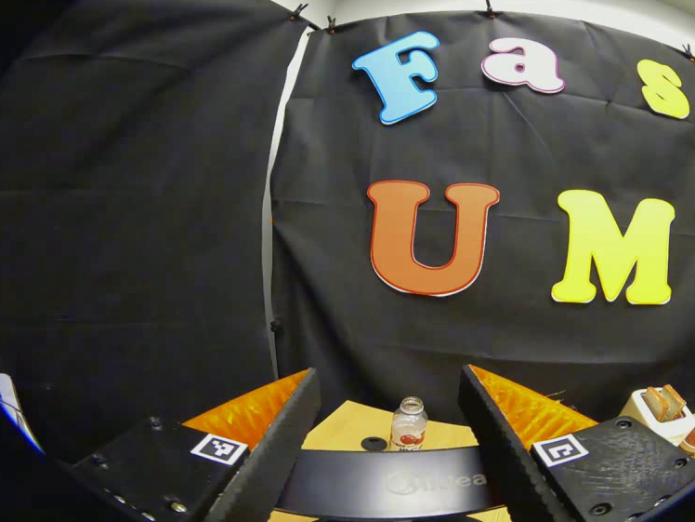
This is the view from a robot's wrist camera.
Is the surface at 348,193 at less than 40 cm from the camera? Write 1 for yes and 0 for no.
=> 0
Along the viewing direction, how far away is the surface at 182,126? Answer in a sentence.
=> It's roughly 57.2 cm from the lens.
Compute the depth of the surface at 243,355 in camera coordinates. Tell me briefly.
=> About 76.9 cm from the camera.
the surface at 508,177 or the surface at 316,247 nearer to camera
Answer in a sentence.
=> It's the surface at 508,177.
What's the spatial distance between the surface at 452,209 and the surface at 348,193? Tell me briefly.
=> approx 25.8 cm
